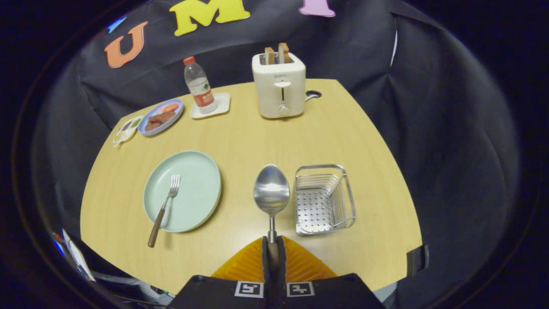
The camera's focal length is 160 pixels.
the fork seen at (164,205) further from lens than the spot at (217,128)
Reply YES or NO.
NO
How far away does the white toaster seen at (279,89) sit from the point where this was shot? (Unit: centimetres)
About 35.5 cm
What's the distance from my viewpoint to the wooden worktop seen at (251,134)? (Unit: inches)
About 16.6 in
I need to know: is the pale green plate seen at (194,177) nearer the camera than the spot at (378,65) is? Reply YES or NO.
YES
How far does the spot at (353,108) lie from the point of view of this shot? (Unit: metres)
About 0.478 m
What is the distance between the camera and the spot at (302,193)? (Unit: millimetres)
About 296 mm
